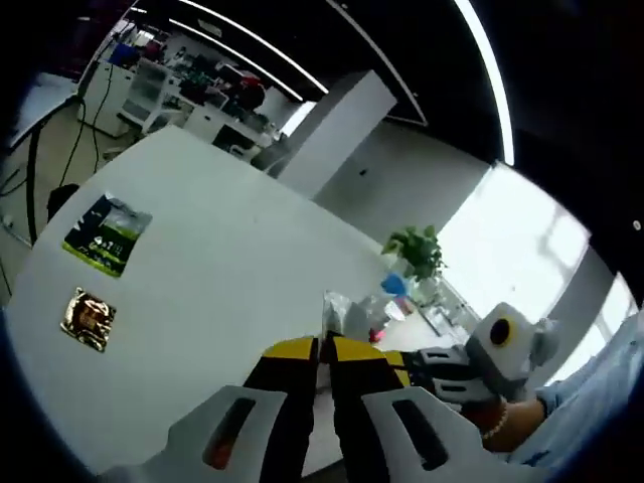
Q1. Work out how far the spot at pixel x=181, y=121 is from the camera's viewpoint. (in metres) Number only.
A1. 1.71

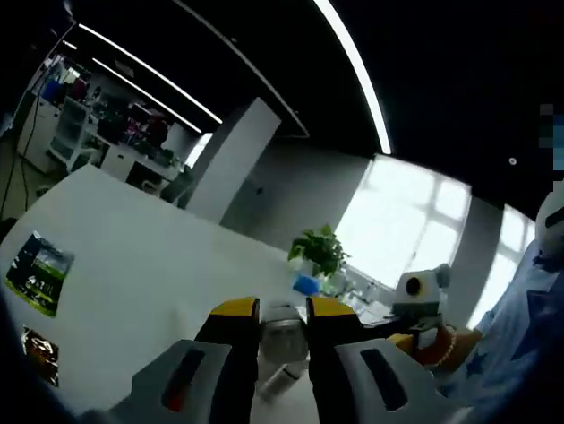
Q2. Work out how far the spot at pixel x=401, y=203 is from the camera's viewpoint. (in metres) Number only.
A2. 2.30

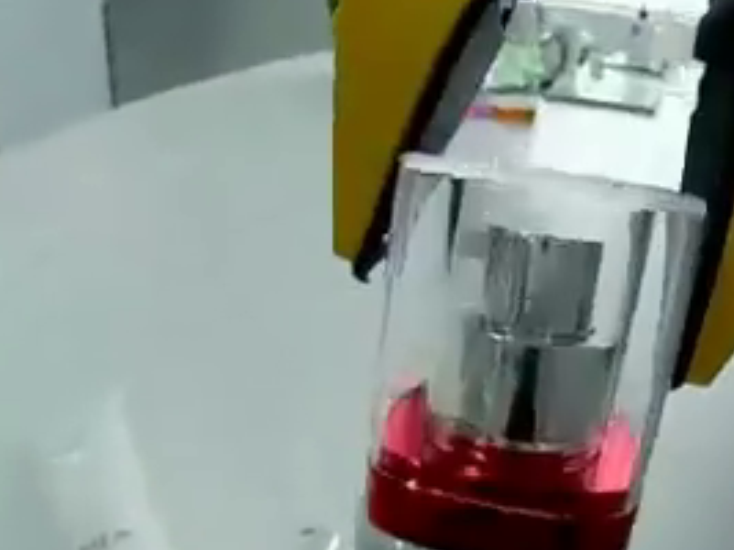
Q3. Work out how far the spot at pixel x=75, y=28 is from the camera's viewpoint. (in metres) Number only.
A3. 2.50

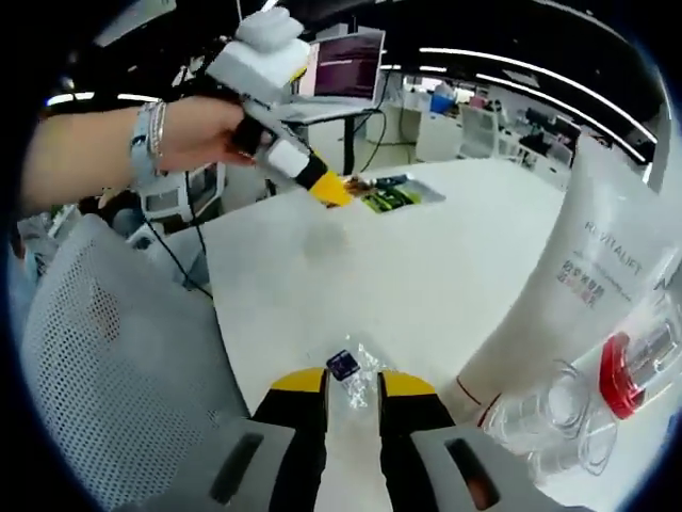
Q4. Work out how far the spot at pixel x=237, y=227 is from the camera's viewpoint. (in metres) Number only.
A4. 0.31

